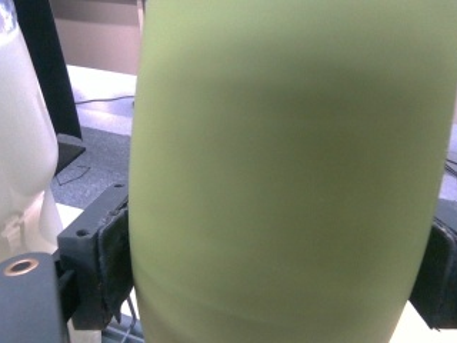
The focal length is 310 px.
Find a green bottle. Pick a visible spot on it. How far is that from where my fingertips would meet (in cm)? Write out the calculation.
Where the fingertips would meet: pixel (255, 189), depth ≈ 11.2 cm
Green bottle: pixel (297, 90), depth ≈ 4.7 cm
Forward = object depth - fingertip depth = 4.7 - 11.2 = -6.5 cm
Right of the fingertips ≈ 0.1 cm
Down from the fingertips ≈ -1.9 cm
Distance = sqrt(forward^2 + right^2 + down^2) = sqrt((-6.5)^2 + 0.1^2 + (-1.9)^2) = 6.8 cm
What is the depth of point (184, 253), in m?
0.062
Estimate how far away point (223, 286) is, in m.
0.061
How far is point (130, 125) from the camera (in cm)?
180.1
